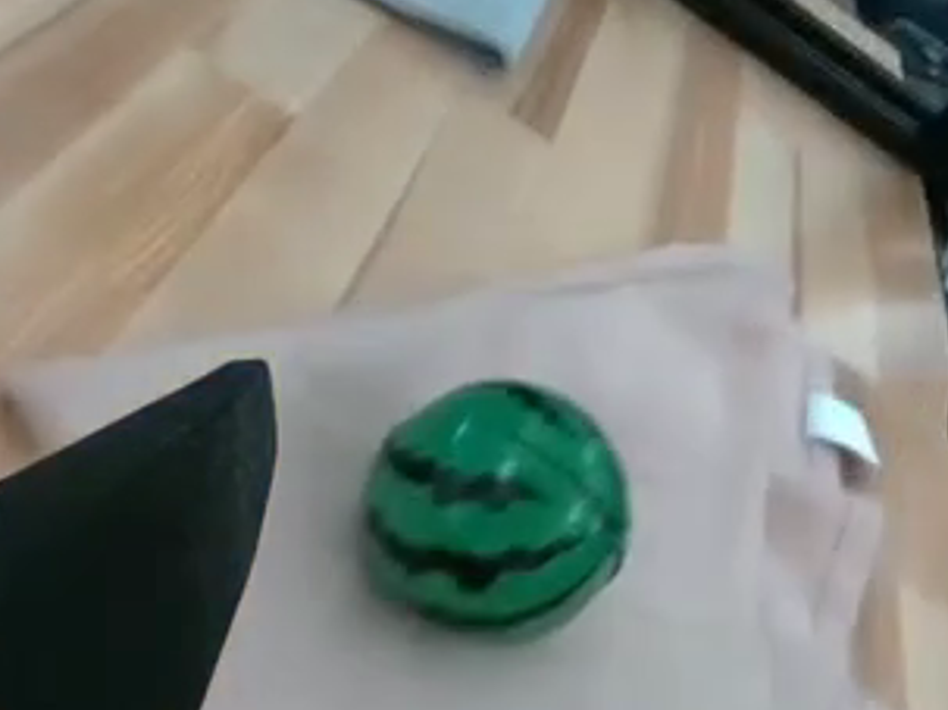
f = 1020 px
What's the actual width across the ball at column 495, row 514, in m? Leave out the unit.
0.058
